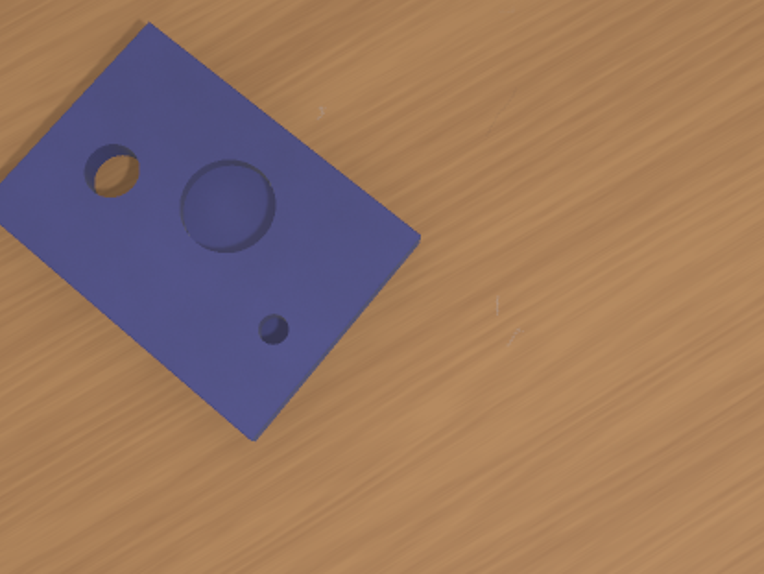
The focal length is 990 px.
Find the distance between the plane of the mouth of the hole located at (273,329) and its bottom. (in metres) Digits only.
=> 0.009
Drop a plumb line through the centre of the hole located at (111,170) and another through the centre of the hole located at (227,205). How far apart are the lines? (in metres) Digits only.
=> 0.043
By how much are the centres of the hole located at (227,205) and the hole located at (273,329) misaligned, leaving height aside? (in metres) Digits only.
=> 0.045
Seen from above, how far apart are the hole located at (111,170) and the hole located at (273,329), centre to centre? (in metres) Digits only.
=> 0.079
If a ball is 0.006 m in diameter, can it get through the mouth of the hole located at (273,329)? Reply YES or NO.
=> YES
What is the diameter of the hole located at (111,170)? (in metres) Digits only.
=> 0.019
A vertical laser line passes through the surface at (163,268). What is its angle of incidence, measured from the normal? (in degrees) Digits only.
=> 0
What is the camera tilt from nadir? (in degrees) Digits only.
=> 10
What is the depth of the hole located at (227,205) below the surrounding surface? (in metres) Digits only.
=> 0.007
